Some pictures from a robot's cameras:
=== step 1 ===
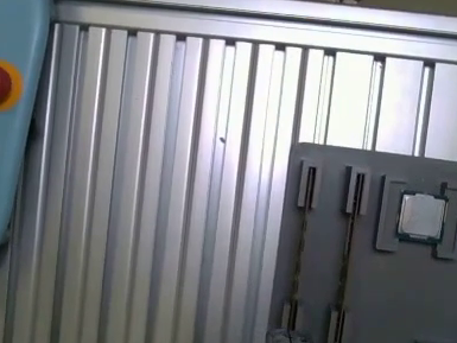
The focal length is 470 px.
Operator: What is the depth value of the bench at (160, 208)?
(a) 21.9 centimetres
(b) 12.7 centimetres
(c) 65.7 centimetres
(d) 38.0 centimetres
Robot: d
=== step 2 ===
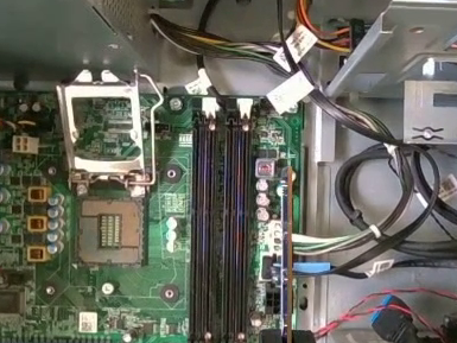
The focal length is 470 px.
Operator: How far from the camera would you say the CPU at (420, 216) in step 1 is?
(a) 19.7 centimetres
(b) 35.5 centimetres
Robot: b
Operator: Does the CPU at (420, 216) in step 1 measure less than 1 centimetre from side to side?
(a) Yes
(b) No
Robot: b
